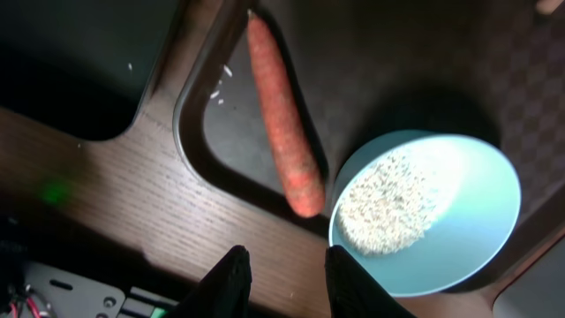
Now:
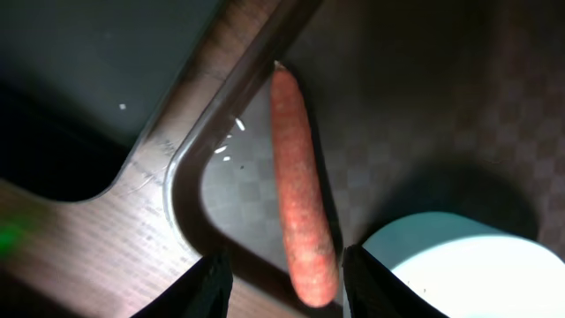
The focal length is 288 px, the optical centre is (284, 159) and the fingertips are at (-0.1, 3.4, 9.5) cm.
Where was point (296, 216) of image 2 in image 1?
[281, 141]
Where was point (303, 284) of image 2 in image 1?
[294, 198]
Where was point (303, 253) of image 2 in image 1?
[291, 171]
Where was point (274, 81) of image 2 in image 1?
[249, 28]
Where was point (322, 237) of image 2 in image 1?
[305, 156]
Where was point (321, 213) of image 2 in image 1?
[302, 136]
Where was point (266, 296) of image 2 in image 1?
[271, 216]
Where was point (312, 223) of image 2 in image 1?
[295, 145]
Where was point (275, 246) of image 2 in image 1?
[271, 173]
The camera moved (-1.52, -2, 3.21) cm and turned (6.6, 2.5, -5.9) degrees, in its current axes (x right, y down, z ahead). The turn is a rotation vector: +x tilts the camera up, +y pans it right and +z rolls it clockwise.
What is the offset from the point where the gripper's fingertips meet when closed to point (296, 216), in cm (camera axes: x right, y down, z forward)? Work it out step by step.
Match in image 1: (281, 141)
Lens distortion: small
With the camera's turn undone = (281, 141) rotated by (-6.6, -2.5, 5.9) degrees = (269, 173)
Disparity in y = 173 - 216 = -43 px
Pixels from centre = 173 - 159 = 14 px
Depth = (focal length * move down - pixels from centre * move ahead) / disparity = (288 * (-2) - 14 * 3.21) / (-43) = (-576 - 44.94) / (-43) = -620.94 / (-43) = 14.4 cm
Right of the camera = (x - centre x) * depth / focal length = (296 - 284) * 14.4 / 288 = 0.6 cm
Down from the camera = (y - centre y) * depth / focal length = (216 - 159) * 14.4 / 288 = 2.9 cm
From the fingertips = (right, down, depth) - fingertips = (0.6, 2.9, 14.4) - (-0.1, 3.4, 9.5) = (0.7, -0.5, 4.9) cm
Between the fingers? no
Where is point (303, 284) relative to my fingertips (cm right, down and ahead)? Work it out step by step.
Match in image 1: (294, 198)
Lens distortion: small
With the camera's turn undone = (294, 198) rotated by (-6.6, -2.5, 5.9) degrees = (276, 233)
Disparity in y = 233 - 284 = -51 px
Pixels from centre = 233 - 159 = 74 px
Depth = (focal length * move down - pixels from centre * move ahead) / disparity = (288 * (-2) - 74 * 3.21) / (-51) = (-576 - 237.54) / (-51) = -813.54 / (-51) = 16.0 cm
Right of the camera = (x - centre x) * depth / focal length = (303 - 284) * 16.0 / 288 = 1.1 cm
Down from the camera = (y - centre y) * depth / focal length = (284 - 159) * 16.0 / 288 = 6.9 cm
From the fingertips = (right, down, depth) - fingertips = (1.1, 6.9, 16.0) - (-0.1, 3.4, 9.5) = (1.2, 3.5, 6.5) cm
Between the fingers? no
